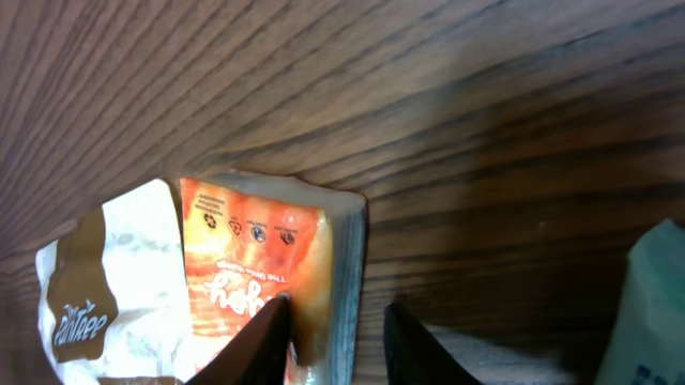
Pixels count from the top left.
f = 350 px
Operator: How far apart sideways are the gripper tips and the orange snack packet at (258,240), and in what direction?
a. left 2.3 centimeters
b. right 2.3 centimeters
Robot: a.
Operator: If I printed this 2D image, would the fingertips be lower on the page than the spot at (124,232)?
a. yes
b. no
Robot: a.
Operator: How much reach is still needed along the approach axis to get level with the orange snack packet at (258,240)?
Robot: 1.3 centimeters
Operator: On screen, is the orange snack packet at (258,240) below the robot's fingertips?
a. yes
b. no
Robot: b.
